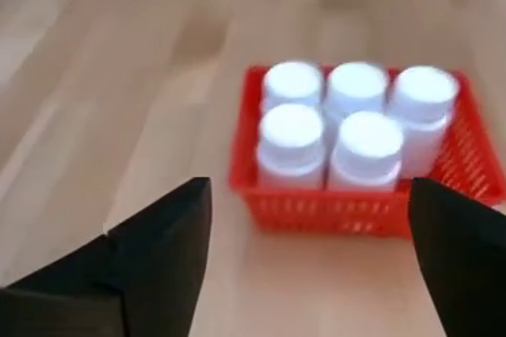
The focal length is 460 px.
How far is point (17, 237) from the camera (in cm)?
28.8
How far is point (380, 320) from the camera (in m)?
0.245
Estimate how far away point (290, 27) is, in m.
0.455
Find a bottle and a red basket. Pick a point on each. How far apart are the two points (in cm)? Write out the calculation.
Bottle: at (290, 154), depth: about 24.6 cm
Red basket: at (323, 212), depth: about 25.7 cm
Offset in the image plane: about 3.8 cm
Depth offset = 25.7 - 24.6 = 1.1 cm
Distance = sqrt(offset in the image plane^2 + depth offset^2) = sqrt(3.8^2 + 1.1^2) = 4.0 cm
